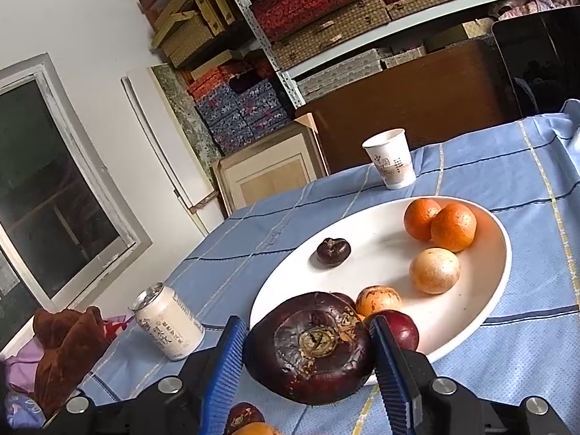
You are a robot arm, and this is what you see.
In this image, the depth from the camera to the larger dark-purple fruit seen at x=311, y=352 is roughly 10.6 cm.
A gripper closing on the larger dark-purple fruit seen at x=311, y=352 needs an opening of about 4.1 cm.
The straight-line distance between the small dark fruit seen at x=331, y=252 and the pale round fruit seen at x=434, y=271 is 14.3 cm.
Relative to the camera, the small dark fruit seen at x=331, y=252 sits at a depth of 37.6 cm.
